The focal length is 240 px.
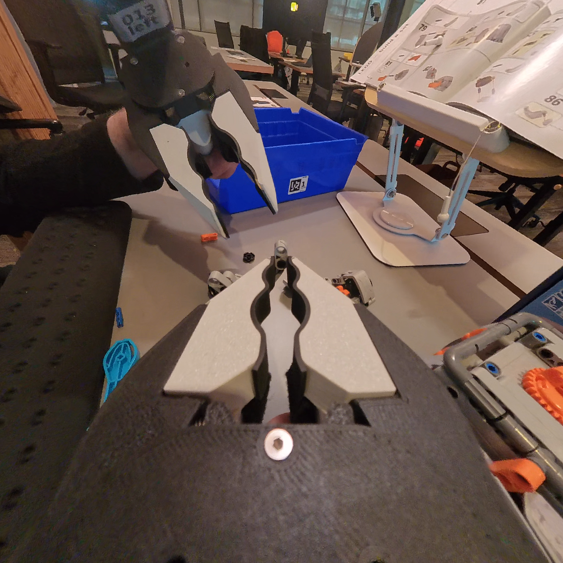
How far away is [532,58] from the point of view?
23.4 centimetres

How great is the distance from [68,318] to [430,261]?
452mm

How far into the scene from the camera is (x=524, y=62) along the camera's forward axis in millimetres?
237

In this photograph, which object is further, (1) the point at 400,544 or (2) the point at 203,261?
(2) the point at 203,261

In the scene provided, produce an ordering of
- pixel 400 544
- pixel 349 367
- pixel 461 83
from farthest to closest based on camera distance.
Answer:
1. pixel 461 83
2. pixel 349 367
3. pixel 400 544

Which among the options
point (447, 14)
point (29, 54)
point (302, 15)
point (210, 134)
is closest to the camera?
point (210, 134)

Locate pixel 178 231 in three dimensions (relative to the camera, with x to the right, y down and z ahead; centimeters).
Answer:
(-15.3, -7.4, 35.1)

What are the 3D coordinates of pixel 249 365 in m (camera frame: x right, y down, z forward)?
(-0.009, 0.025, 0.070)

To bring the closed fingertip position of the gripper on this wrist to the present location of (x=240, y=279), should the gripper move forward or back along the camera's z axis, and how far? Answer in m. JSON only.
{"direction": "back", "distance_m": 0.044}

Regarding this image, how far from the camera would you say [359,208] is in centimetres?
45.0

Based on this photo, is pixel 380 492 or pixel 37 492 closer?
pixel 380 492

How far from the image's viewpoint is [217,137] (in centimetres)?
22.6

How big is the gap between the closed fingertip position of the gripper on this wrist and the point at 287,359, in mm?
121

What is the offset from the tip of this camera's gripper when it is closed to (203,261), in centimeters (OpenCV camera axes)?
(-10.4, -1.1, 16.1)

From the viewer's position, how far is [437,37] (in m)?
0.329

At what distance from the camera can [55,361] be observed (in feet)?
0.619

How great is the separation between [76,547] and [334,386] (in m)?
0.056

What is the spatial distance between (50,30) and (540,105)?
279.4cm

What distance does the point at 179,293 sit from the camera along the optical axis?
0.273m

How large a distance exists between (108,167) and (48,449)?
0.972ft

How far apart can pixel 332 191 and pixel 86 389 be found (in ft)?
1.599

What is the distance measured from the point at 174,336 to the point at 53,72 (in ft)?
8.676

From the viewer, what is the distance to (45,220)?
30.0 centimetres

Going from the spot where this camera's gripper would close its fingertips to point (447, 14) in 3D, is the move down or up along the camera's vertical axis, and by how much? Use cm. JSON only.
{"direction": "up", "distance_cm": 37.2}

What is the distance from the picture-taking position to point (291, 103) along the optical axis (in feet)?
3.794

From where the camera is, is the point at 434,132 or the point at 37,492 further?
the point at 434,132

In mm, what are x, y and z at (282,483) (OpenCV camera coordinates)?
(0, 38, 44)
